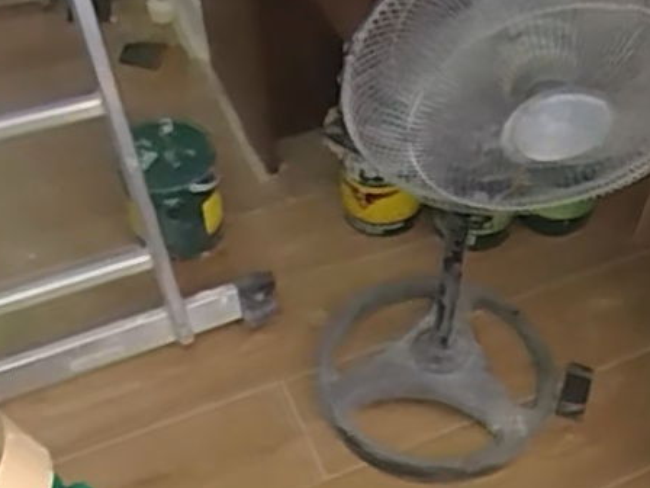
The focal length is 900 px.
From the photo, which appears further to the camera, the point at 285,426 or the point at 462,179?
the point at 285,426

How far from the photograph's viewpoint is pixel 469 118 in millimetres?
876

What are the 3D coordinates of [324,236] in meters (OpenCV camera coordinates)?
(0.004, -0.015, 1.761)

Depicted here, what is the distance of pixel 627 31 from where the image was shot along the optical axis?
0.84m

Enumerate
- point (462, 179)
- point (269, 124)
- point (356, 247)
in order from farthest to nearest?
point (269, 124) > point (356, 247) > point (462, 179)

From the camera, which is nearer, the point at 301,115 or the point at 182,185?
the point at 182,185

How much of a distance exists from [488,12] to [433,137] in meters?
0.13

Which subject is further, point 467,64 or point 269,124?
point 269,124

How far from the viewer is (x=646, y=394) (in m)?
1.51

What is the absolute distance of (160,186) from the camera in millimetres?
1624

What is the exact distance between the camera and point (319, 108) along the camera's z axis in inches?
67.72

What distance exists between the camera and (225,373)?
5.183 feet

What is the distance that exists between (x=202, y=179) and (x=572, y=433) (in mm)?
777

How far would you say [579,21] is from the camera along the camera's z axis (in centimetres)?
89.4

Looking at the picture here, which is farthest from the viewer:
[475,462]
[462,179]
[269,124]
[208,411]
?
[269,124]

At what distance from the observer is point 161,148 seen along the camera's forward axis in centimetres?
169.5

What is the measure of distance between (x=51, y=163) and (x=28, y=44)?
1.766 feet

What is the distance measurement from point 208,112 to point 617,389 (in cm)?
107.4

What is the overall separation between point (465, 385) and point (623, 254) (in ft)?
1.54

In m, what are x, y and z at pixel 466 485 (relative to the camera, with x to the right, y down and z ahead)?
(0.218, 0.371, 1.346)

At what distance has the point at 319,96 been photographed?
1.68 m

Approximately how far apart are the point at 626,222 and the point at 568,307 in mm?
209

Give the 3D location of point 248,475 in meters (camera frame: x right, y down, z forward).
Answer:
(-0.116, 0.367, 1.437)
